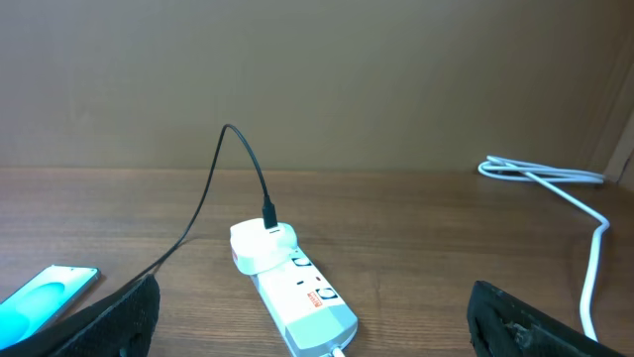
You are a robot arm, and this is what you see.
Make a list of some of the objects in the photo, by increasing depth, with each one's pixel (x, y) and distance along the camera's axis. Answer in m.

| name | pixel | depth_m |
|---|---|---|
| white power strip | [309, 314] | 0.290 |
| smartphone | [39, 302] | 0.326 |
| black usb cable | [268, 210] | 0.349 |
| white power cord | [497, 168] | 0.608 |

